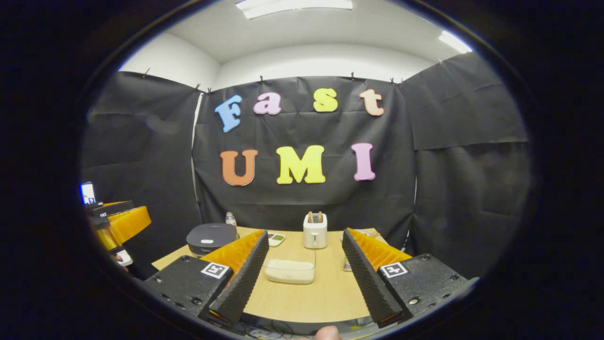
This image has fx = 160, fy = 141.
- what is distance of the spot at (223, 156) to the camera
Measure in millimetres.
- Roughly 1062 mm from the viewpoint.
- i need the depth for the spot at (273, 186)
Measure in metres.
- The spot at (273, 186) sits about 1.108 m away.
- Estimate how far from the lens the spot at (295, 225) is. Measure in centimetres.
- It's roughly 108.5 cm from the lens.
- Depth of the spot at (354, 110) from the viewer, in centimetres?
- The spot at (354, 110) sits about 112.0 cm away.
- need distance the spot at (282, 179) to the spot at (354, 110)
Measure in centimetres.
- 86.2 cm
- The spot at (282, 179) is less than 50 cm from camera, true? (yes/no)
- No.
